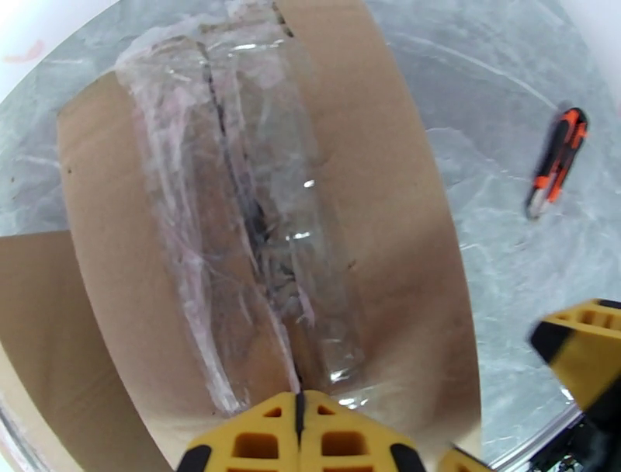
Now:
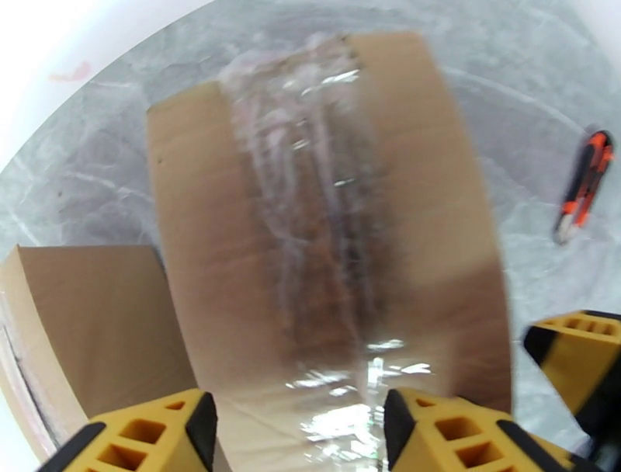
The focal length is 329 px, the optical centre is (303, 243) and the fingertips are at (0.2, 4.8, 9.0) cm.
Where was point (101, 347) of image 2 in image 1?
[55, 343]
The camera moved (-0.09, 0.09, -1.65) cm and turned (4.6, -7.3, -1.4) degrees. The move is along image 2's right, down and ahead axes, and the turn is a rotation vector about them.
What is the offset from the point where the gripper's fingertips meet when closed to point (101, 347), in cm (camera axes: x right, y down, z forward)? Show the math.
Match in image 1: (55, 343)
Lens distortion: too large to triangulate
Depth ≈ 17.2 cm
Right of the camera ≈ -13.1 cm
Down from the camera ≈ 6.7 cm
Offset = (right, down, depth) - fingertips = (-13.1, 6.7, 17.2) - (0.2, 4.8, 9.0) = (-13.3, 1.9, 8.2) cm
Between the fingers? no
